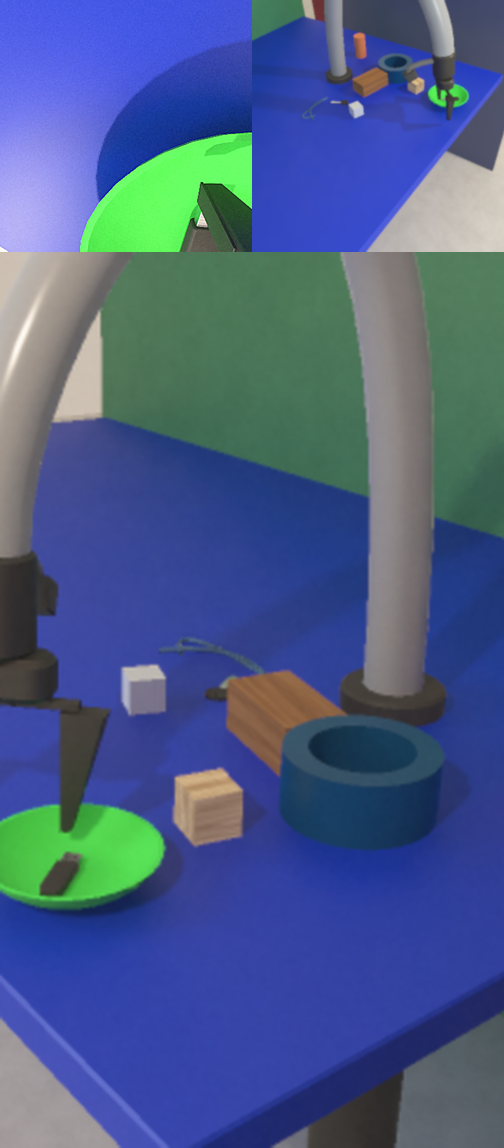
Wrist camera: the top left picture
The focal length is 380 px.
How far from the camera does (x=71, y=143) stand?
0.152 metres

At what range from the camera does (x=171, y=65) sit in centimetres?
14.0

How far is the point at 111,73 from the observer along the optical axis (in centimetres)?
13.9

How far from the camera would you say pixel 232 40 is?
0.137 metres

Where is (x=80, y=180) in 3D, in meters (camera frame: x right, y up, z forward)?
(-0.019, -0.023, 0.161)

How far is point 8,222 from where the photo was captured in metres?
0.169

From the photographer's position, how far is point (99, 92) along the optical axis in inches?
5.60

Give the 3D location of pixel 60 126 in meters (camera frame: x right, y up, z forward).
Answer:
(-0.026, 0.000, 0.148)

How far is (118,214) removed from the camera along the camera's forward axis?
0.159 metres

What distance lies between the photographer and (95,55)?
13.5 cm

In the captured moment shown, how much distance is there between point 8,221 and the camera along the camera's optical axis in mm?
169
